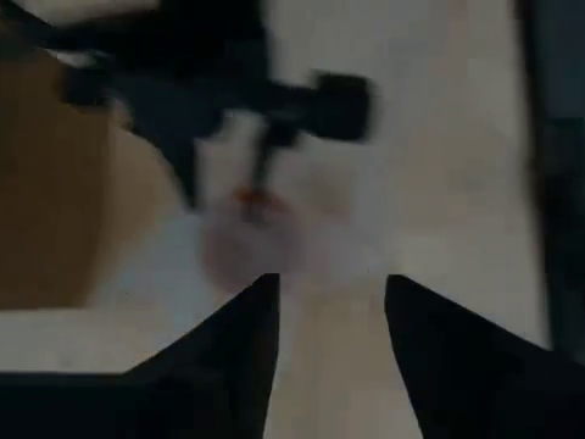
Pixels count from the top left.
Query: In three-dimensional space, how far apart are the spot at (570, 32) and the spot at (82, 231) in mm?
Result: 534 millimeters.
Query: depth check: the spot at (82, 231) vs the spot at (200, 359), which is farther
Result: The spot at (82, 231).
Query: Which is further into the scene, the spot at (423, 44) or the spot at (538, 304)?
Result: The spot at (423, 44).
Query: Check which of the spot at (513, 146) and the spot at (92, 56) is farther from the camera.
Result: The spot at (513, 146).
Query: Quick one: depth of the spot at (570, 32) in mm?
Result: 367 millimeters.
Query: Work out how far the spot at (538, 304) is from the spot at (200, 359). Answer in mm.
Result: 337 millimeters.
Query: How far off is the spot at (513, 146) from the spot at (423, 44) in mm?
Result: 139 millimeters.
